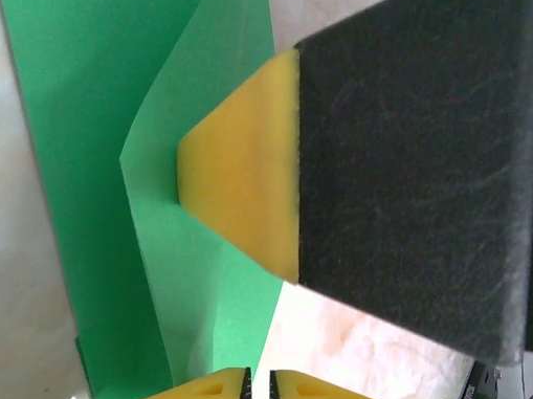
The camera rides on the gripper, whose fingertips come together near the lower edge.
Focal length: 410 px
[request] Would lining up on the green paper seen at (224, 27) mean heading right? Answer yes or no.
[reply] no
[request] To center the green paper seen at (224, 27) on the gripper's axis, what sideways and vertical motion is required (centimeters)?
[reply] 1.2 centimeters to the left, 7.5 centimeters up
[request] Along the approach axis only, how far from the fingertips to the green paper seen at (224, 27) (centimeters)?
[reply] 7.2 centimeters
